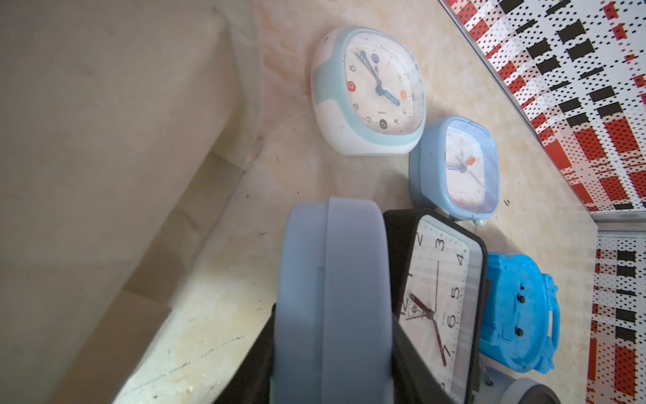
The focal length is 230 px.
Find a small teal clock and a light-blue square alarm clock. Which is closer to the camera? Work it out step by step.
Small teal clock: pixel (368, 101), depth: about 18.1 cm
Light-blue square alarm clock: pixel (454, 169), depth: about 21.8 cm
Compare the depths: 18.1 < 21.8
Answer: small teal clock
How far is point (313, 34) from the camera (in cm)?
19.6
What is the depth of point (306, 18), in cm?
19.4
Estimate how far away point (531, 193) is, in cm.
34.7
